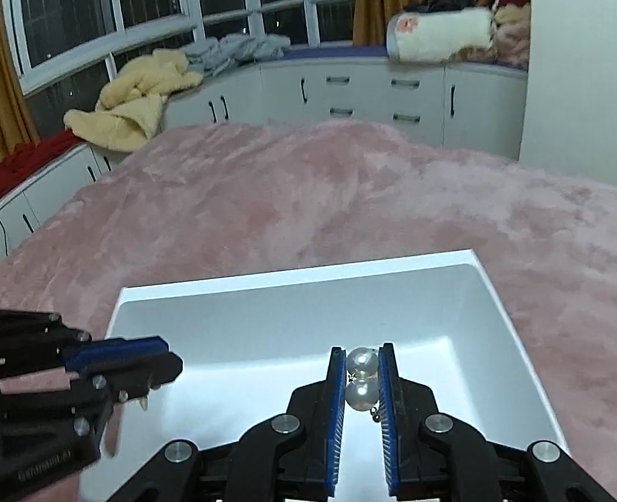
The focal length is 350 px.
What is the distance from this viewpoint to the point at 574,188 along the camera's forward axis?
1.469 feet

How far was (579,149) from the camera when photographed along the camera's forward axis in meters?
0.80

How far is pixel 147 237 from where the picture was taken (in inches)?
21.51

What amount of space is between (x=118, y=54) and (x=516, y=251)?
228.4 centimetres

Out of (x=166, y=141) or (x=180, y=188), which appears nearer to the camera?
(x=180, y=188)

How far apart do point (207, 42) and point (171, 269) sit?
2.13 metres

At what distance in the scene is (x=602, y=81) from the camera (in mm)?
633

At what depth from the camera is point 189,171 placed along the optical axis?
2.295ft

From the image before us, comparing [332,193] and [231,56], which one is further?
[231,56]

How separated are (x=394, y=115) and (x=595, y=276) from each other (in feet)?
4.47

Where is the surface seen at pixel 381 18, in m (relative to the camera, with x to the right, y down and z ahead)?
(0.360, -1.344, 1.643)

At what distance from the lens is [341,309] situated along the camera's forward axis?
10.68 inches

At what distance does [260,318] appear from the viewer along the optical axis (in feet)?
0.89

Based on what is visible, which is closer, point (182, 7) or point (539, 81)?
point (539, 81)

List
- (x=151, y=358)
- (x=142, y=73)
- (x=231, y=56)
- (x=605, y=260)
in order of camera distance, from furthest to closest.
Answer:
(x=231, y=56)
(x=142, y=73)
(x=605, y=260)
(x=151, y=358)

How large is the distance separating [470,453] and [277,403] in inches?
9.72

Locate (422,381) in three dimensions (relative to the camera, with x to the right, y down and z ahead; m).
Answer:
(0.098, 0.116, 0.280)

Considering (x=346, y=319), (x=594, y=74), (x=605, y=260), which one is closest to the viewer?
(x=346, y=319)

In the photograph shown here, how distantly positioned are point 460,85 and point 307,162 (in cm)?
107.3

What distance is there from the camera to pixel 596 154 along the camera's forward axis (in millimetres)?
763

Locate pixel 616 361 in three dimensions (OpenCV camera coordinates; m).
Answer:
(0.293, 0.106, 0.224)

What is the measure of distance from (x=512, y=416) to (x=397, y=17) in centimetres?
156.1

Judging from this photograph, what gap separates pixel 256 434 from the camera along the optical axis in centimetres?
7.8
